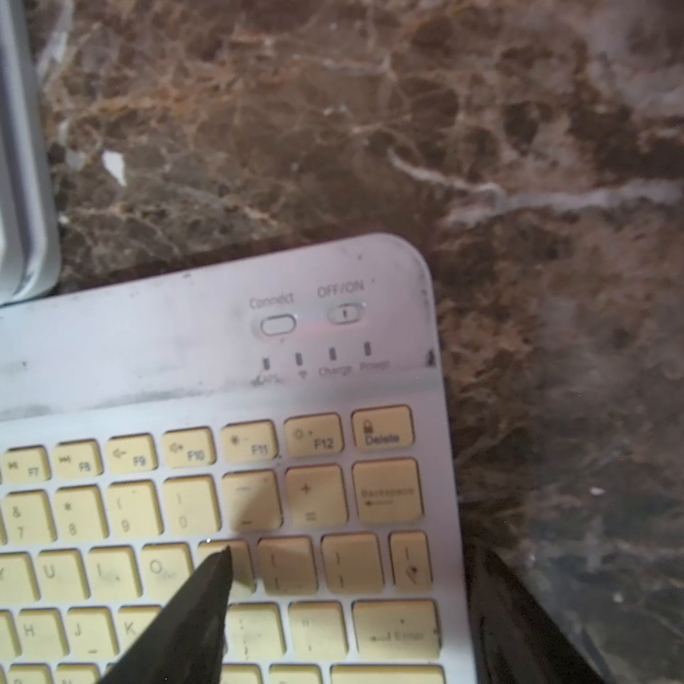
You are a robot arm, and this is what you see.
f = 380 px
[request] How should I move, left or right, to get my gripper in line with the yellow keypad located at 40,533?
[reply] left
